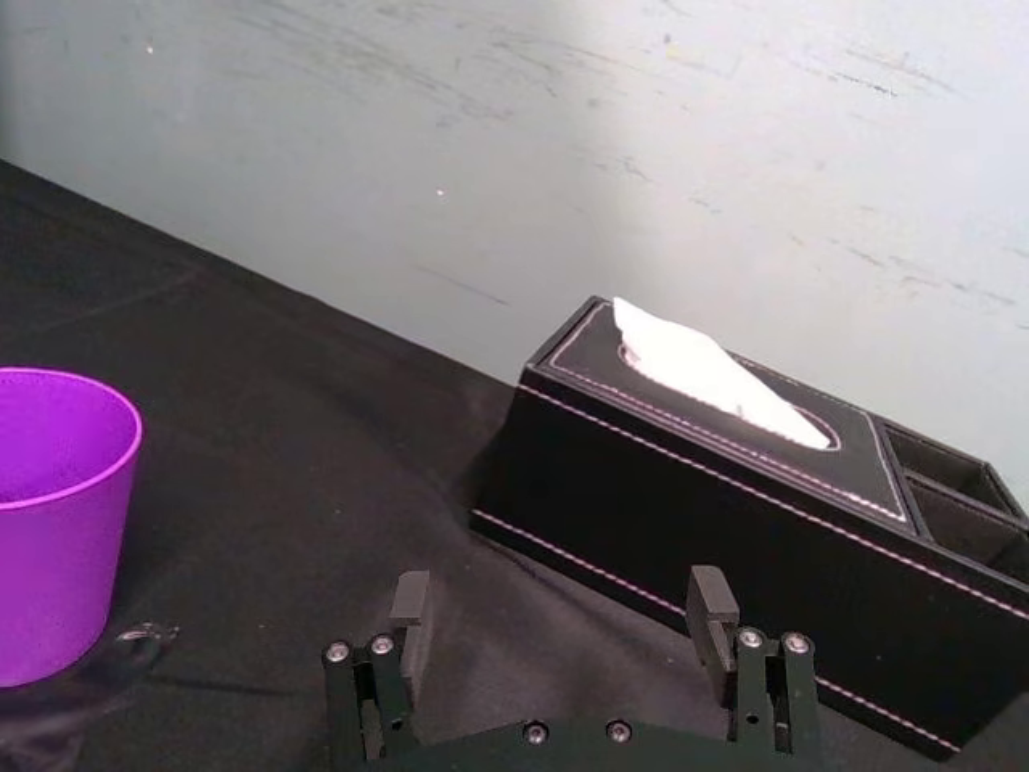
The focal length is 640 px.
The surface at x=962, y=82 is 28.5 cm above the table.
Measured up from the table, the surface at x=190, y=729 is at 0.0 cm.
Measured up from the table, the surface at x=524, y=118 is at 14.2 cm.
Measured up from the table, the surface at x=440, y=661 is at 0.0 cm.
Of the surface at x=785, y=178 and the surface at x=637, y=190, the surface at x=637, y=190 is lower.
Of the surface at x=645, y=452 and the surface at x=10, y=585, the surface at x=645, y=452 is higher.
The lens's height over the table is 21.1 cm.
